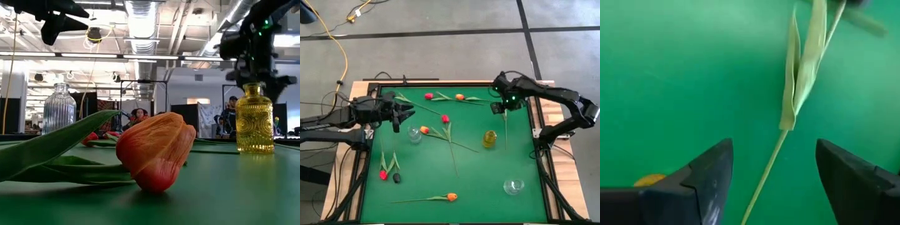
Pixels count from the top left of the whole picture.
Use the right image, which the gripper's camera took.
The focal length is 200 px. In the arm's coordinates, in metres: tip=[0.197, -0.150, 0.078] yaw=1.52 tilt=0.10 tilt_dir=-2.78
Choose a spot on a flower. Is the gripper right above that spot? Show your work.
Flower: at (802, 69)
Spot straight below the gripper: (771, 109)
Offset right in the picture ≈ 0.026 m
Offset up in the picture ≈ 0.037 m
Picture right, in the arm's axes = (cos(yaw), sin(yaw)) = (cos(1.52), sin(1.52)) = (0.051, 0.999)
Picture up, in the arm's axes = (-sin(yaw), cos(yaw)) = (-0.999, 0.051)
Move = offset right × picture right + offset up × picture up = 0.026 × (0.051, 0.999) + 0.037 × (-0.999, 0.051) = (-0.036, 0.028) m
New position = tip + move = (0.197, -0.150) + (-0.036, 0.028) = (0.161, -0.122) m
Distance to move = √((-0.036)² + 0.028²) = 0.046 m
Lined up (within 0.02 m)? 0.046 ≥ 0.02, so no
